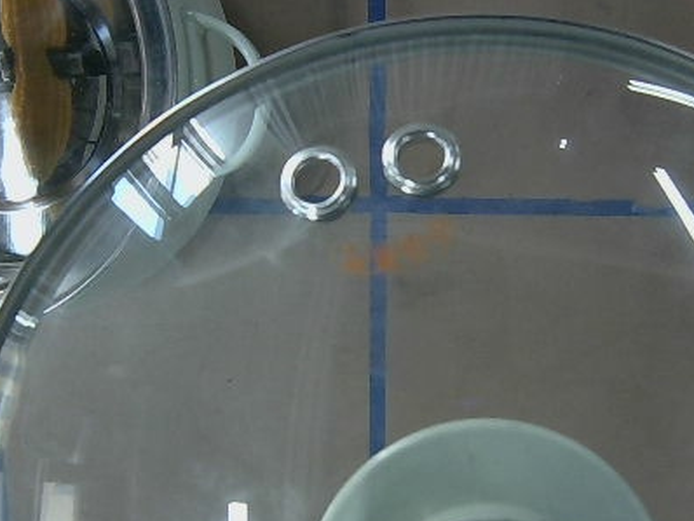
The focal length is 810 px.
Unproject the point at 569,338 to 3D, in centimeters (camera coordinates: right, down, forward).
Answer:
(13.2, 4.7, 47.0)

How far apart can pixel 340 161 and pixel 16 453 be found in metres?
0.12

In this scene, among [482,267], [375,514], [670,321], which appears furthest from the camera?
[670,321]

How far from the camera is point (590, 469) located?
0.15 meters

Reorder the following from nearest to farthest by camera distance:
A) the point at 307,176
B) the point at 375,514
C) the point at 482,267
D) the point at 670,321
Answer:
the point at 375,514, the point at 307,176, the point at 482,267, the point at 670,321

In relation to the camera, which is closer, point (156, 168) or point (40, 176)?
point (156, 168)

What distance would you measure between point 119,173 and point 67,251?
0.082 feet

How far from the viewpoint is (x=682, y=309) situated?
468 millimetres

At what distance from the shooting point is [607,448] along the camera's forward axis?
1.579ft

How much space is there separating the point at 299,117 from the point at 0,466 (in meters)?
0.12

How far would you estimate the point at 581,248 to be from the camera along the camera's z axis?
0.45 m

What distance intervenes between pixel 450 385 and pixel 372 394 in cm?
5.9

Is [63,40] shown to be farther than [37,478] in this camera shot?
Yes

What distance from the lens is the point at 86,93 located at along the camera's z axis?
1.472 ft

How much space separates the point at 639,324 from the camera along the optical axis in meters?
0.48

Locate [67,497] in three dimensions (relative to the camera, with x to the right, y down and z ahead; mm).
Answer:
(-79, 67, 234)

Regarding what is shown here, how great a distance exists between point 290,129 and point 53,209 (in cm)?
27.1

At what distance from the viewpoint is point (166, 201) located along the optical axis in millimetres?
219

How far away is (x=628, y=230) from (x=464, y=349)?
0.376ft

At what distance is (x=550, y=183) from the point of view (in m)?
0.43

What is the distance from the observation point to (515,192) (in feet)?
1.42

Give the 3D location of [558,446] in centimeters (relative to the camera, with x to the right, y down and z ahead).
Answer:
(4.2, 3.7, 15.4)

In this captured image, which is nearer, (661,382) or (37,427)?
(37,427)
